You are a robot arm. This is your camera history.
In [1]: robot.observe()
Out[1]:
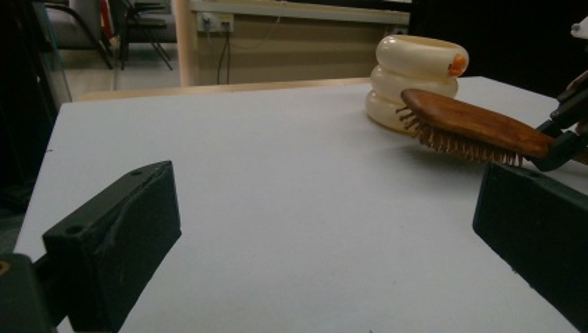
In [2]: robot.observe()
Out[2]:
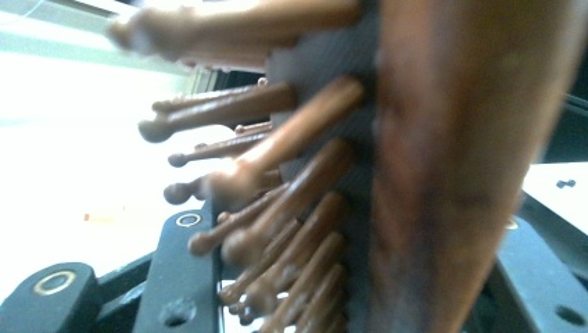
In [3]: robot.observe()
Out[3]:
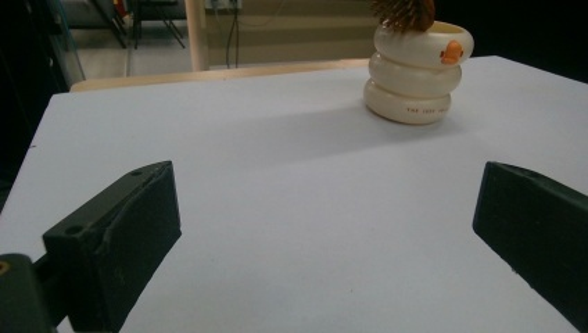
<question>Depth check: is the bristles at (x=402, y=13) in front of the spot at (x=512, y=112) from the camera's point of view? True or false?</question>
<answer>true</answer>
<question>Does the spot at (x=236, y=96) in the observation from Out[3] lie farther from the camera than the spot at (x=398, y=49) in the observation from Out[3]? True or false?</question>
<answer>true</answer>
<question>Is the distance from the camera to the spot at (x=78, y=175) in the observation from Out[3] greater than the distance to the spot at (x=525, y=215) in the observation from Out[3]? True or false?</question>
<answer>true</answer>
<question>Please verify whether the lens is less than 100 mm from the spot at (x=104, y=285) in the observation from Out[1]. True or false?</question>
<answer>true</answer>
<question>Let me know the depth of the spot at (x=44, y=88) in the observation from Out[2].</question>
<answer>1273 mm</answer>
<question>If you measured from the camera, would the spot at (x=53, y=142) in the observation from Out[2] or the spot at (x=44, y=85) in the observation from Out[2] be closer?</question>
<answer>the spot at (x=53, y=142) in the observation from Out[2]</answer>
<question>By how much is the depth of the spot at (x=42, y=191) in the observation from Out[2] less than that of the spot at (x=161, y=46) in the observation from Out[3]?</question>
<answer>2691 mm</answer>
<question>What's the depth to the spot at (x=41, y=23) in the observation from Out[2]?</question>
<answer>1155 mm</answer>
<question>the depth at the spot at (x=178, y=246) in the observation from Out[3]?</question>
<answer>188 mm</answer>
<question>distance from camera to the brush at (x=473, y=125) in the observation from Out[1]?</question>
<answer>253 mm</answer>
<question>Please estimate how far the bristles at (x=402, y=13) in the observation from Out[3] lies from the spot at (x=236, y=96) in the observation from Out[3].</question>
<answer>211 mm</answer>
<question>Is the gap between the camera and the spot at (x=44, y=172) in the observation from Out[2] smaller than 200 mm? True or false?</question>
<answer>false</answer>
